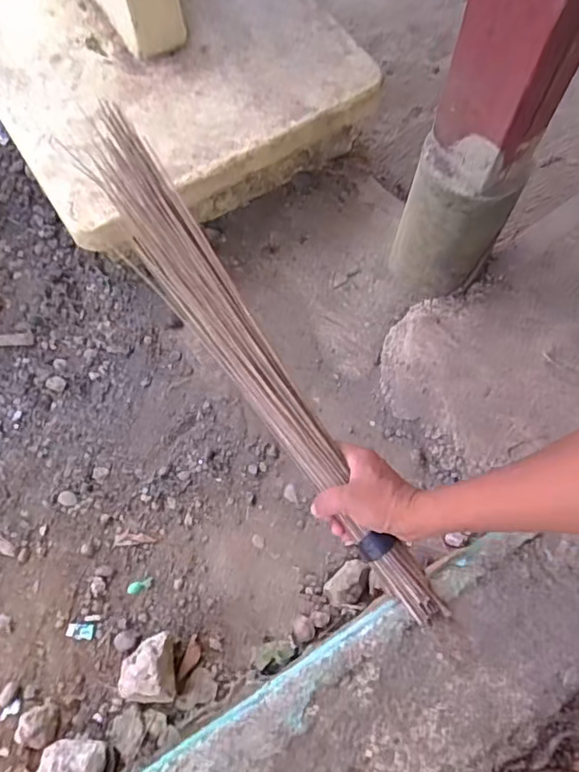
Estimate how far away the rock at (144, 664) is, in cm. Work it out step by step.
Edges: (161, 631), (161, 704)
Real size ≈ 12.8 cm
Apparent size = 704 - 631 = 73 px
Focal length ≈ 560 px
Distance = focal length · real size / apparent size = 560 · 12.8 / 73 = 98.2 cm
